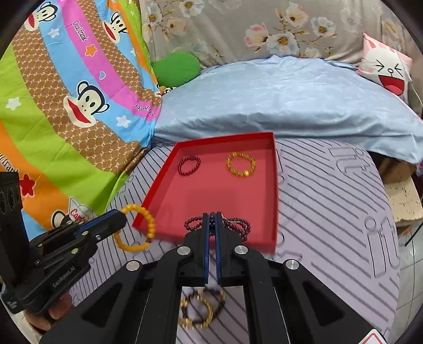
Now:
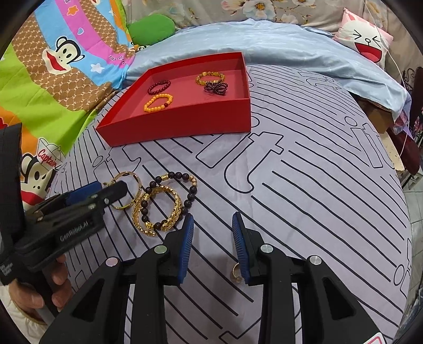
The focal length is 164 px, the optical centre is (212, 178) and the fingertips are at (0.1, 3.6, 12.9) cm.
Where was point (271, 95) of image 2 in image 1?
[300, 198]
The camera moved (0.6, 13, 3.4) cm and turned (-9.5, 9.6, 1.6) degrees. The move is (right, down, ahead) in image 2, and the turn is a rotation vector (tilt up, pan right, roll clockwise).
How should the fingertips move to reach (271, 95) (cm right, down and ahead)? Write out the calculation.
Match in image 1: (300, 198)
Lens distortion: too large to triangulate
Estimated depth ~ 24.4 cm
Right of the camera ~ 10.1 cm
Down from the camera ~ -14.2 cm
Offset = (right, down, depth) - fingertips = (10.1, -14.2, 24.4) - (0.1, 3.6, 12.9) = (10.0, -17.8, 11.5) cm
Is that point where the fingertips would close? no
